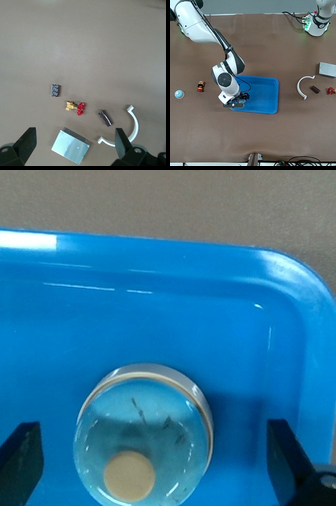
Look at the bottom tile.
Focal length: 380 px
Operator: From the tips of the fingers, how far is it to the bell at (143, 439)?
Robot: 1.6 centimetres
